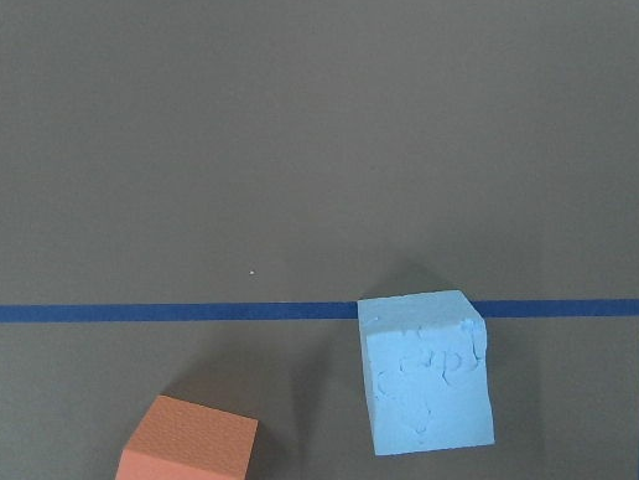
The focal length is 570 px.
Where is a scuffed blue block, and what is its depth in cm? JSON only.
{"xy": [422, 340], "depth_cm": 26.7}
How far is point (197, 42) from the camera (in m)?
0.315
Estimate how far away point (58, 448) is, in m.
0.332
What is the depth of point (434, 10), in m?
0.316
